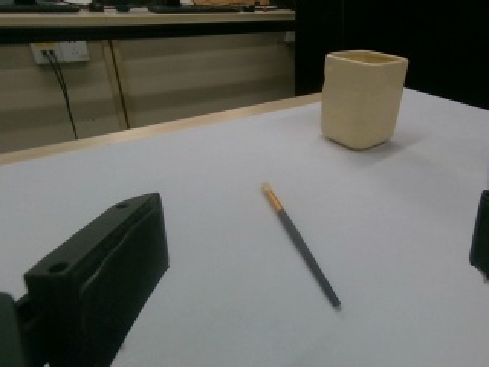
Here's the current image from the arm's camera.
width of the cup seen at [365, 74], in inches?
3.8 inches wide.
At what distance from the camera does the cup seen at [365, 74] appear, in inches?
Roughly 14.9 inches from the viewpoint.
